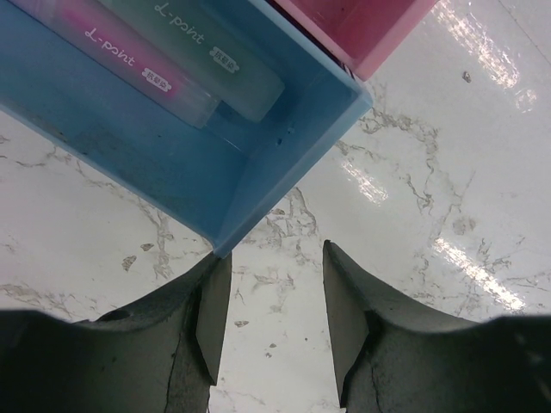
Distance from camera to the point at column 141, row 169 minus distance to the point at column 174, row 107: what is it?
-3.1 cm
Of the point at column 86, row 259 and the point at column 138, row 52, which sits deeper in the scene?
the point at column 86, row 259
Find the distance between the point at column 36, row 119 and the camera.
10.0 cm
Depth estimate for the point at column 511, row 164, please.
17.7 cm
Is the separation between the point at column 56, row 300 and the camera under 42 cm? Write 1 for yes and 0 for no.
1
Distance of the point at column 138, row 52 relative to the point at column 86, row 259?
15.4 cm
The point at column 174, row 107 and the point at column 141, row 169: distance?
4.4 cm
